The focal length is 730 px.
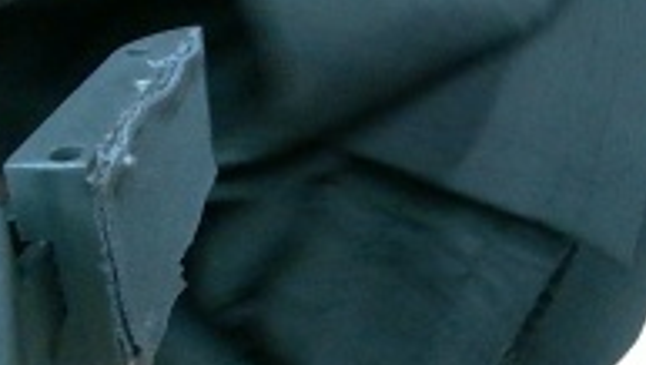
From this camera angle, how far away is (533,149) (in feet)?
0.681

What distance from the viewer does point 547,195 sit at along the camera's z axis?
20.2 cm

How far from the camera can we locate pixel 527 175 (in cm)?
20.4

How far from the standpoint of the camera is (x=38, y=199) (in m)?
0.076

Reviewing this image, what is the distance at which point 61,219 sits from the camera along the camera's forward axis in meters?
0.076

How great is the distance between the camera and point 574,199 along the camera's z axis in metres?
0.202

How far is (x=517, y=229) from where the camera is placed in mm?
202

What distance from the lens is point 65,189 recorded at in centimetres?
7.5

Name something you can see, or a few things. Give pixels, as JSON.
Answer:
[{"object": "cloth", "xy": [433, 199]}]
